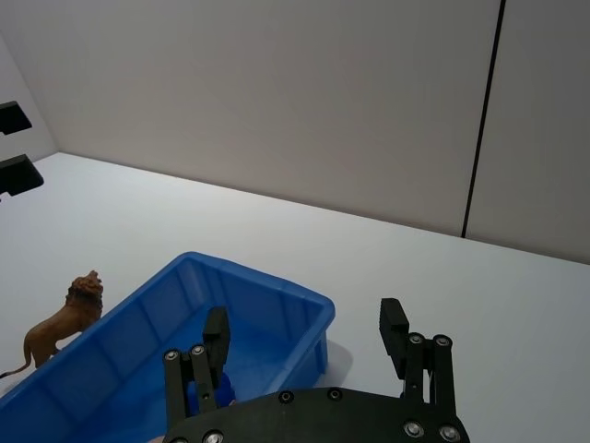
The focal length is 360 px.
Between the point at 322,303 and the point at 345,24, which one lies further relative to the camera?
the point at 345,24

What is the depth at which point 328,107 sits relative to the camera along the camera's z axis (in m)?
0.466

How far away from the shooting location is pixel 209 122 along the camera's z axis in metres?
0.588

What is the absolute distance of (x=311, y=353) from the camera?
28.5cm

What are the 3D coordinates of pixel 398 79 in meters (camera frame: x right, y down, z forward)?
(0.117, -0.158, 0.403)

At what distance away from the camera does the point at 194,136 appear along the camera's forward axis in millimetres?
623

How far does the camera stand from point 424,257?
43.4 cm

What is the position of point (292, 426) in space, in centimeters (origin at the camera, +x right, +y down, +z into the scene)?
(0.0, 5.8, 10.3)

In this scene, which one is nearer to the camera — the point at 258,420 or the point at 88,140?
the point at 258,420

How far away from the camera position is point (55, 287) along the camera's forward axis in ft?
1.560

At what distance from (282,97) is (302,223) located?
0.581ft

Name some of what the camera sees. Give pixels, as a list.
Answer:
- box (306, 328)

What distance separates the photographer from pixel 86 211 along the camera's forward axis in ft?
2.077

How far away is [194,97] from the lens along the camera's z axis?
576 mm

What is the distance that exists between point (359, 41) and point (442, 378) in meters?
0.376

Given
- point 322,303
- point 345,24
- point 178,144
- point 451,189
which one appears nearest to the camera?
point 322,303

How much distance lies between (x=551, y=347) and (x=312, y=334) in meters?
0.219

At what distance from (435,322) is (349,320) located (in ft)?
0.273
